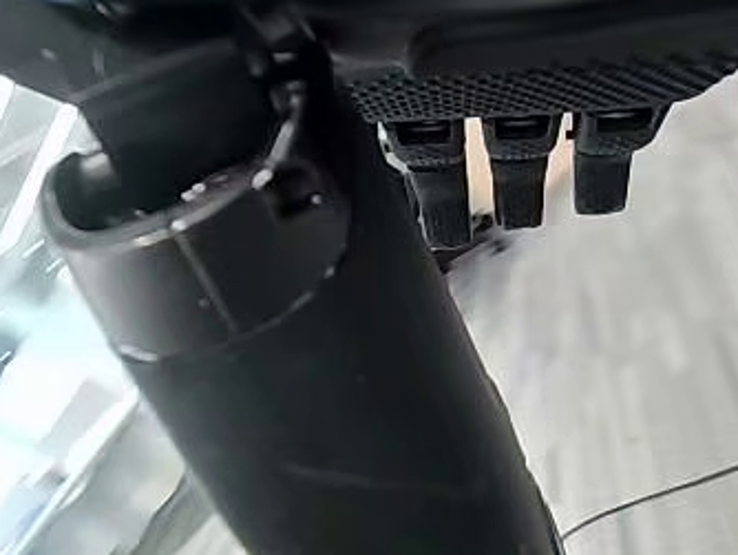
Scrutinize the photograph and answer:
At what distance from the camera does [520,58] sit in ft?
0.189

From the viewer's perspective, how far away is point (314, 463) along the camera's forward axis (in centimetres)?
5.7

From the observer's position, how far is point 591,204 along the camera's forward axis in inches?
7.46

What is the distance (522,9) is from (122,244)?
3.5 cm

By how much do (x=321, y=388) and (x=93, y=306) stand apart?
0.019 metres

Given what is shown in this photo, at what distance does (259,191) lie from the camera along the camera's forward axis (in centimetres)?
5.1

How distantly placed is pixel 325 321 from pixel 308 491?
0.016m

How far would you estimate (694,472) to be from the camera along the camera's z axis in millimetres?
959

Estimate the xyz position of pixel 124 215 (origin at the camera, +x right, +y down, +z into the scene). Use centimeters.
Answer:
(-2.0, -0.5, 5.7)

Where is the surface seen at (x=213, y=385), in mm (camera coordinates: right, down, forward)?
(-13, 9, 56)

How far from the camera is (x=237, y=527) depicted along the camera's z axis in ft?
0.207

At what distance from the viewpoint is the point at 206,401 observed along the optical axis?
5.7 centimetres

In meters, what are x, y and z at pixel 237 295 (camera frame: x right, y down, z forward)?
(-0.010, 0.001, 0.053)

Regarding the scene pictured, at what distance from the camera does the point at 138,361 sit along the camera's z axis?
5.7 cm

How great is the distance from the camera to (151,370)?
0.057 metres

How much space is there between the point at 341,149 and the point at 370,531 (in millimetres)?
33

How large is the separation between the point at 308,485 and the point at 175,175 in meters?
0.028

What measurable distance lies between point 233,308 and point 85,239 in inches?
0.49
